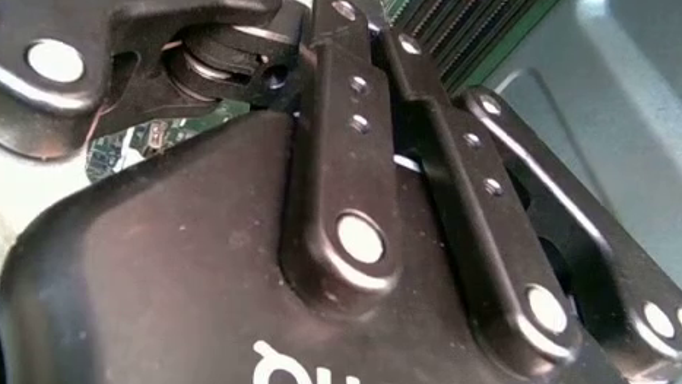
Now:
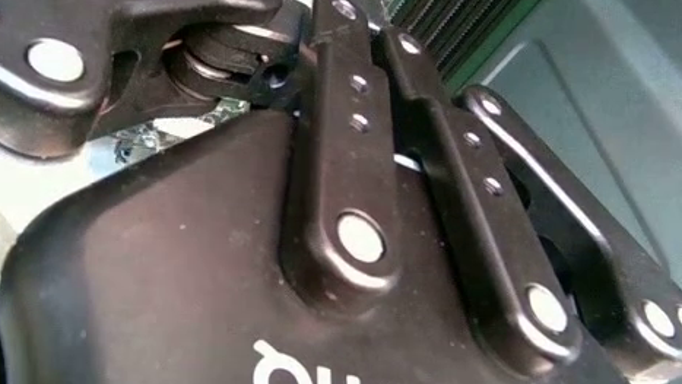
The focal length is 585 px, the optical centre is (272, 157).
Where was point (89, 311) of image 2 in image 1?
on the gripper
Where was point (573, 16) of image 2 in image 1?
[571, 46]
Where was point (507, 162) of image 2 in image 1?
on the gripper
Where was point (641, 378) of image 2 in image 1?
on the gripper
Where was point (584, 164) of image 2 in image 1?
hidden
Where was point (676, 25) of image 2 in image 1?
out of view
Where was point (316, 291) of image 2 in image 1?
on the gripper
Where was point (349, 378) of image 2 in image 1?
on the gripper
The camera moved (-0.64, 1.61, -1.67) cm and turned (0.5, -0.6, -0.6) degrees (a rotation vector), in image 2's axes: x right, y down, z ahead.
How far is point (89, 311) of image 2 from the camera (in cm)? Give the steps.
Same point in image 1: it moves with the camera, so can't triangulate
Depth ~ 5.2 cm
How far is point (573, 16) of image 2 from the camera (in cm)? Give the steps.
Same point in image 1: (571, 46)
Lens distortion: small
Corrected for the turn = (571, 46) rotated by (-0.5, 0.6, 0.6) degrees = (579, 54)
Parallax in y = 54 - 16 = 38 px
Pixels from centre = 54 - 157 = -103 px
Depth = (focal length * move down - pixels from centre * move ahead) / parallax = (585 * 1.61 - (-103) * (-1.67)) / 38 = (941.85 - 172.01) / 38 = 769.84 / 38 = 20.3 cm
